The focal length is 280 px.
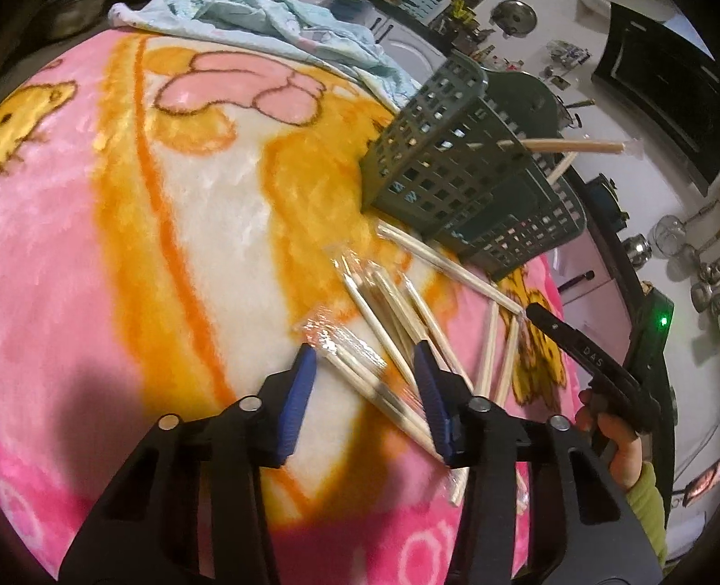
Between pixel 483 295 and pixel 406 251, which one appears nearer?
pixel 406 251

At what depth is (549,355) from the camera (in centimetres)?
30.2

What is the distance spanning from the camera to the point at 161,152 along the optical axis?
110 mm

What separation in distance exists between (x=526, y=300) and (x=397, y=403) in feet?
0.89

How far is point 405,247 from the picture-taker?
0.643ft

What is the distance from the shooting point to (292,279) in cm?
13.1

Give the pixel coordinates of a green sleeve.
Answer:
(642, 487)

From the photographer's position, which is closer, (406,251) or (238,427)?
(238,427)

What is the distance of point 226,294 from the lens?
108 millimetres

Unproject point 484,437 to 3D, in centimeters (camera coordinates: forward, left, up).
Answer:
(6.0, -3.2, -3.8)

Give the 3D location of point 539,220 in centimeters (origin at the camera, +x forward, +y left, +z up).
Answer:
(19.3, -14.9, 5.8)

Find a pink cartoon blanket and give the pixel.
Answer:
(63, 232)

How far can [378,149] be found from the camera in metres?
0.20

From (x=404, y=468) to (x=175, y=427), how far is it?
0.353 feet

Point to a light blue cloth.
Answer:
[292, 27]

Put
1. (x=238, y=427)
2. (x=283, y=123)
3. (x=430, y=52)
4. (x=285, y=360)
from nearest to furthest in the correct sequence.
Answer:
(x=238, y=427)
(x=285, y=360)
(x=283, y=123)
(x=430, y=52)

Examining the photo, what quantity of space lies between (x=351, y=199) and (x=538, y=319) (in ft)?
0.69

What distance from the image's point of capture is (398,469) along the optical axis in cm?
11.8

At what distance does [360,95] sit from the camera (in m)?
0.29

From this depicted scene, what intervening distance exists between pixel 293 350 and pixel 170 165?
11.6 cm

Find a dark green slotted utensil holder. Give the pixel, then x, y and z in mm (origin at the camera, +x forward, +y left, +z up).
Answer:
(451, 177), at (164, -59, 74)
